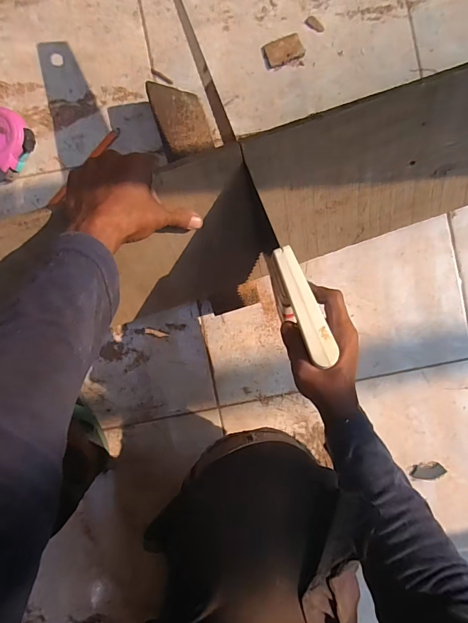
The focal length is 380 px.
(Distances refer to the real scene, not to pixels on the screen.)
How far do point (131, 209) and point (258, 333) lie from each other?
0.957ft

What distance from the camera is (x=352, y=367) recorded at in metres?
0.384

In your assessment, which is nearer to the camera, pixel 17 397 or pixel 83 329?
pixel 17 397

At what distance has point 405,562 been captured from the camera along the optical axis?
334mm

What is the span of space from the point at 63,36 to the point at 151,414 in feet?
1.937

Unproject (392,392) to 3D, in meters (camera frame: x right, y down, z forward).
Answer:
(0.242, 0.123, 0.577)

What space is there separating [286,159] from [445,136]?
0.653 feet

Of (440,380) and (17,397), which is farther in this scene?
(440,380)

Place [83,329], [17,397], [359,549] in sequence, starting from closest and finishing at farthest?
1. [359,549]
2. [17,397]
3. [83,329]

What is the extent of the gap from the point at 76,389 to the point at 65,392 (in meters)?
0.020

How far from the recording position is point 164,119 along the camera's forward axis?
524 millimetres

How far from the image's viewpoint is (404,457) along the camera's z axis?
0.574 m

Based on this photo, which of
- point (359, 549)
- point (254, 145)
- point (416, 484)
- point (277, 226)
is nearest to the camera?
point (359, 549)

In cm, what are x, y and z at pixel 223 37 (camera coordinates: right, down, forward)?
(-1.6, -41.6, 57.3)

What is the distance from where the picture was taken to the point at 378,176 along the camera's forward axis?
0.461m

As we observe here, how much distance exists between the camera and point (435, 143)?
446 millimetres

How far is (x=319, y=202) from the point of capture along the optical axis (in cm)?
46.5

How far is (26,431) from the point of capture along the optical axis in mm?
251

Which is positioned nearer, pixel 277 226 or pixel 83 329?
pixel 83 329

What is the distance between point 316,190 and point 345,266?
164 mm

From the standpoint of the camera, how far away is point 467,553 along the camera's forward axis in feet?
1.877

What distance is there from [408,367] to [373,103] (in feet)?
1.220

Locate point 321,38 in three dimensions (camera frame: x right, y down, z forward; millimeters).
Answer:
(134, -418, 578)
